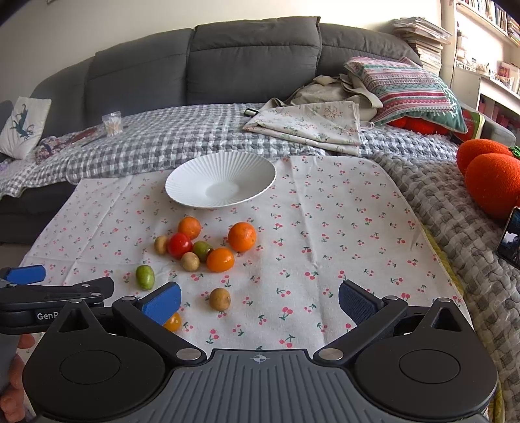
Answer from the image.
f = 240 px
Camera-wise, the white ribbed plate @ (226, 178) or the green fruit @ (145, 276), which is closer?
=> The closer one is the green fruit.
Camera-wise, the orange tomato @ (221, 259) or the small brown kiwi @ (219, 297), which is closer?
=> The closer one is the small brown kiwi.
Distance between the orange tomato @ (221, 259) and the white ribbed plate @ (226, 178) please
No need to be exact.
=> Looks like 24 centimetres.
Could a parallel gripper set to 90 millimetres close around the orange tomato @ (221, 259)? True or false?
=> True.
